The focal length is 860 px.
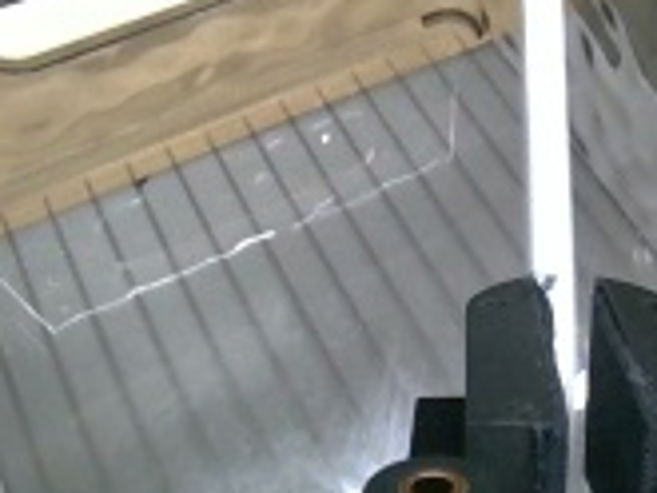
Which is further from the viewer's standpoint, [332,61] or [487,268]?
[332,61]

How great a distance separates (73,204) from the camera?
22.3 cm

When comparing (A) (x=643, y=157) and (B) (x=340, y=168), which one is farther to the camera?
(B) (x=340, y=168)

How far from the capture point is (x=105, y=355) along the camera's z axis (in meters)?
0.201

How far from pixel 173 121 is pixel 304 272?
55 millimetres

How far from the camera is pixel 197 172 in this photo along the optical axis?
0.223 metres

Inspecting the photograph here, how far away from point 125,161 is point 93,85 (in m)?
0.020

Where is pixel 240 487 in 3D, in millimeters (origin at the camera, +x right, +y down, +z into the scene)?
(-17, 50, 181)

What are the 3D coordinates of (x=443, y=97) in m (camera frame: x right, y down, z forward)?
(0.031, -0.039, 0.226)

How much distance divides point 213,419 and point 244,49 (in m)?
0.093

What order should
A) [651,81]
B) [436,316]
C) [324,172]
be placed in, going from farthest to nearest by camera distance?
[324,172]
[436,316]
[651,81]

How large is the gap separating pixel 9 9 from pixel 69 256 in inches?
2.18

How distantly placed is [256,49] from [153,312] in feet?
0.234

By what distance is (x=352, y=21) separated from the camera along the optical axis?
0.229m

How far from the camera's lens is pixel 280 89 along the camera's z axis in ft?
0.760

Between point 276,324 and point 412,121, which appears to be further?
point 412,121

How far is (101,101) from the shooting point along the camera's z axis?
0.222 meters

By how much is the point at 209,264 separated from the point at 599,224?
0.305ft

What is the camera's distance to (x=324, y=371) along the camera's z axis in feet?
0.629

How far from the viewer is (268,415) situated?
188 millimetres

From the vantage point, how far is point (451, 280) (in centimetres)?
19.9

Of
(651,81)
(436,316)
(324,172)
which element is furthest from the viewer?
(324,172)

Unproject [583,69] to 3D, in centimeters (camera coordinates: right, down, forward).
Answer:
(5.9, -4.1, 19.5)
